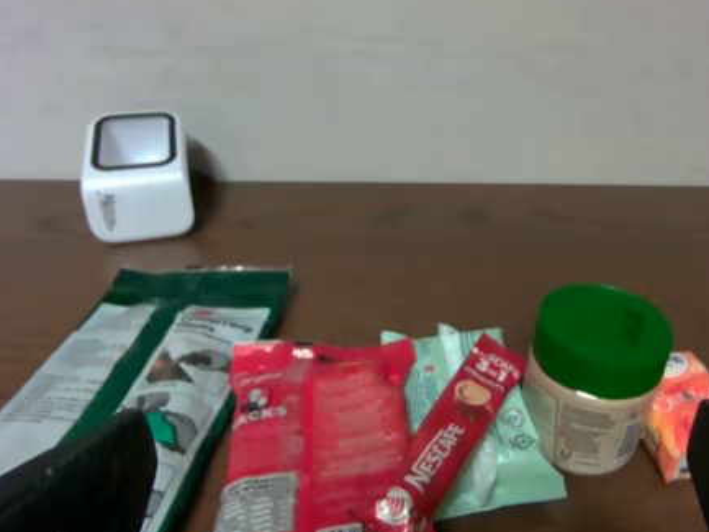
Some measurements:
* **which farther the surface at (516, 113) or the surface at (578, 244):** surface at (516, 113)
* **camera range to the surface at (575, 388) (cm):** 24.6
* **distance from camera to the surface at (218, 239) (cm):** 51.0
